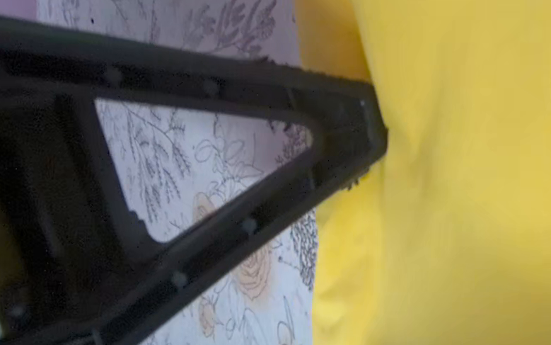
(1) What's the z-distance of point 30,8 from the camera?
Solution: About 26 in.
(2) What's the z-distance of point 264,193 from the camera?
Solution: About 4 in.
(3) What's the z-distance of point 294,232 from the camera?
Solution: About 6 in.
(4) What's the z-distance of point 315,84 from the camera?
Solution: About 4 in.
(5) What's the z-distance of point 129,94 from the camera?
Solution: About 4 in.
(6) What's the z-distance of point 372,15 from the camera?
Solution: About 4 in.
